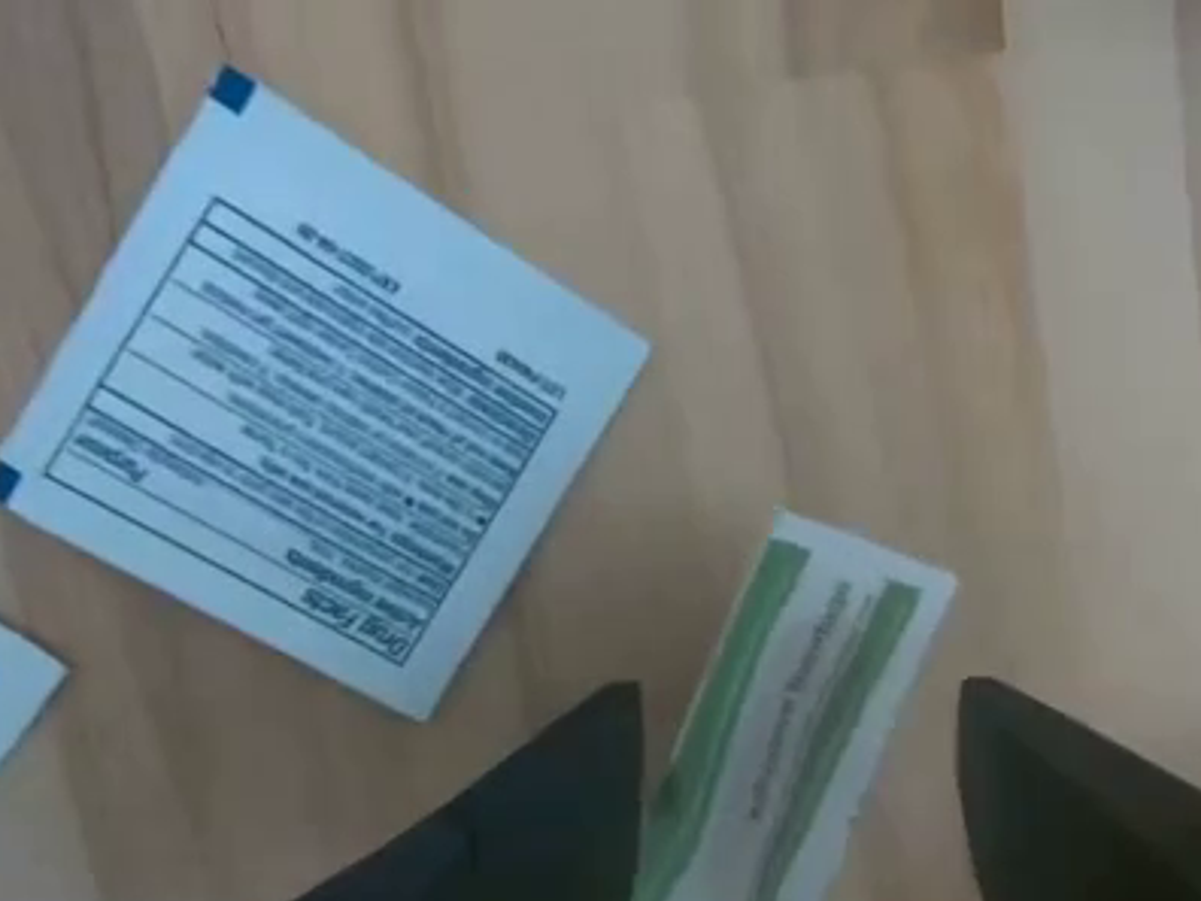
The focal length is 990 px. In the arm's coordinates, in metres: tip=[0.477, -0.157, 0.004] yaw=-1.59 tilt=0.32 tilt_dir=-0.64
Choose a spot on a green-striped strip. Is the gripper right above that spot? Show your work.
Green-striped strip: at (780, 744)
Spot straight below the gripper: (803, 710)
Offset right in the image ~ -0.003 m
Offset up in the image ~ -0.004 m
Image right, in the arm's axes = (cos(yaw), sin(yaw)) = (cos(-1.59), sin(-1.59)) = (-0.019, -1.000)
Image up, in the arm's axes = (-sin(yaw), cos(yaw)) = (1.000, -0.019)
Move = offset right * image right + offset up * image up = -0.003 * (-0.019, -1.000) + (-0.004) * (1.000, -0.019) = (-0.004, 0.003) m
Goal = tip + move = (0.477, -0.157) + (-0.004, 0.003) = (0.473, -0.154) m
Length of the move = sqrt((-0.004)**2 + 0.003**2) = 0.005 m
Lined up (within 0.02 m)? 0.005 < 0.02, so yes
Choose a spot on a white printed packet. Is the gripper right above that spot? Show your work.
White printed packet: at (316, 426)
Spot straight below the gripper: (803, 710)
Offset right in the image ~ -0.053 m
Offset up in the image ~ 0.032 m
Image right, in the arm's axes = (cos(yaw), sin(yaw)) = (cos(-1.59), sin(-1.59)) = (-0.019, -1.000)
Image up, in the arm's axes = (-sin(yaw), cos(yaw)) = (1.000, -0.019)
Move = offset right * image right + offset up * image up = -0.053 * (-0.019, -1.000) + 0.032 * (1.000, -0.019) = (0.033, 0.052) m
Goal = tip + move = (0.477, -0.157) + (0.033, 0.052) = (0.510, -0.105) m
Length of the move = sqrt(0.033**2 + 0.052**2) = 0.062 m
Lined up (within 0.02 m)? 0.062 >= 0.02, so no
